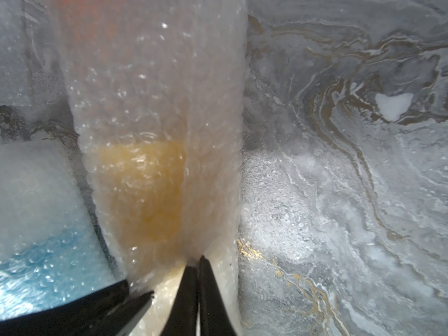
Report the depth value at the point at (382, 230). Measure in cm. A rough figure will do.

about 16 cm

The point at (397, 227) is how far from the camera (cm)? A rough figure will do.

about 16 cm

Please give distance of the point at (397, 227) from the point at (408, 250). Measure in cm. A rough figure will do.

about 2 cm

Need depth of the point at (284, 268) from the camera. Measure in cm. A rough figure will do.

about 18 cm

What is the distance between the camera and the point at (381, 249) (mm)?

about 167 mm

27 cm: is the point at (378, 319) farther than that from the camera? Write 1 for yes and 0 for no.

0

